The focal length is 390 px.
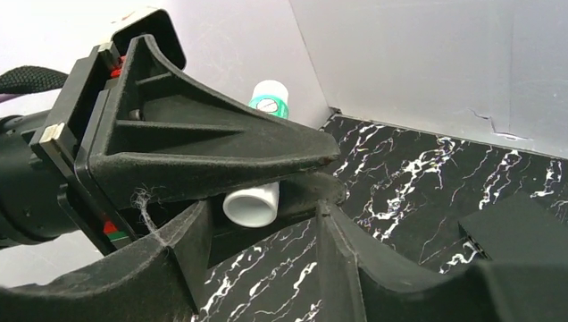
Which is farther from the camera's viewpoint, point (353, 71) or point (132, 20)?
point (353, 71)

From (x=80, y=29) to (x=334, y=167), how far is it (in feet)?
1.576

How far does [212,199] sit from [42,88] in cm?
10.9

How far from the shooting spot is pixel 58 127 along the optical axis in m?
0.123

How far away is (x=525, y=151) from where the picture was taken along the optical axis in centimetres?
61.9

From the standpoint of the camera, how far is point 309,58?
33.87 inches

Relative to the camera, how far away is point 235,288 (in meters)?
0.621

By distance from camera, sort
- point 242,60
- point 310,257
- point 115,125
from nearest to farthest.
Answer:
point 115,125
point 310,257
point 242,60

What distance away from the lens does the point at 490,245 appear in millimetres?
494

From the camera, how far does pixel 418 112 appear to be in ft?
2.470

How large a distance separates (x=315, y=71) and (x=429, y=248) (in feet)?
1.583

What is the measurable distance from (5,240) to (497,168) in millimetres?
642

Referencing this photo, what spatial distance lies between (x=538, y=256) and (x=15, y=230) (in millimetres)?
522

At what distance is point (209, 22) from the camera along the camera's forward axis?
0.666m

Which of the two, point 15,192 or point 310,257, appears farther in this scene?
point 310,257

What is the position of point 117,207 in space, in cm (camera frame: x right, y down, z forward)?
(-5.6, 1.5, 12.9)

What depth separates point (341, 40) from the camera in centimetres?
76.8

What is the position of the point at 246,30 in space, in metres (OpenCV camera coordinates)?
(-0.070, -0.243, 0.725)

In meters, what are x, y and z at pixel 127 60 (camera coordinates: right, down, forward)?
(-0.069, -0.044, 0.170)

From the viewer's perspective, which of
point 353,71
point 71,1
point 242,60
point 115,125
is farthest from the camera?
point 353,71

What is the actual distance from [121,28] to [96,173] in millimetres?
128

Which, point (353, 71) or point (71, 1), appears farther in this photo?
point (353, 71)

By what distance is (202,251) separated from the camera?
131 millimetres
